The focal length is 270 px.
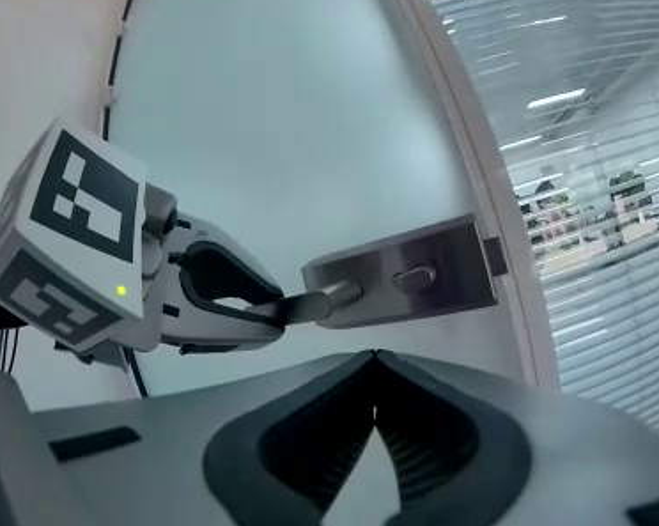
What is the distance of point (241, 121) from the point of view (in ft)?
1.426

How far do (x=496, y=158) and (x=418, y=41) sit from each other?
0.691 ft

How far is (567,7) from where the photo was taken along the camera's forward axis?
0.186 m

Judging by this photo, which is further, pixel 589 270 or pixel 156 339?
pixel 589 270

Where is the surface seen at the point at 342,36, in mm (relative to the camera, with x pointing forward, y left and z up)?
(346, -8, 371)

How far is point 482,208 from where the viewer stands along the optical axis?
288mm

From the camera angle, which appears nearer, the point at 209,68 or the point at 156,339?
the point at 156,339

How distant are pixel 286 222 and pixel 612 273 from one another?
472 millimetres

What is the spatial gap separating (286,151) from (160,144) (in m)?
0.353

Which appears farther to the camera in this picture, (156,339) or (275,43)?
(275,43)

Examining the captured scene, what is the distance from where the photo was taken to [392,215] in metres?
0.351

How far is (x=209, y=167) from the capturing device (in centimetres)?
47.1

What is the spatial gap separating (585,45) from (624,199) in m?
0.238

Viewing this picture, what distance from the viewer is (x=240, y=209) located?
0.449 meters

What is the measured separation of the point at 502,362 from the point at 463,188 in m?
0.242

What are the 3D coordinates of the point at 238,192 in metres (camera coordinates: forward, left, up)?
(0.448, 0.160, 0.118)

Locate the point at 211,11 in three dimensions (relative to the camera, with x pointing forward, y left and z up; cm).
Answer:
(45.9, 31.6, 57.7)

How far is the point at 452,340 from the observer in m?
0.335

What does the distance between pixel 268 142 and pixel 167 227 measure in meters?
0.319

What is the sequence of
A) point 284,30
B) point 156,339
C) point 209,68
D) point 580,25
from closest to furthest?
1. point 156,339
2. point 580,25
3. point 284,30
4. point 209,68

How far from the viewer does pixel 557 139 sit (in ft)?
0.788

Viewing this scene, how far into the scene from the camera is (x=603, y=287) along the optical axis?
23.8 centimetres

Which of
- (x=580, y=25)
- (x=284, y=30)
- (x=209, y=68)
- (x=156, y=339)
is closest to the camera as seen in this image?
(x=156, y=339)
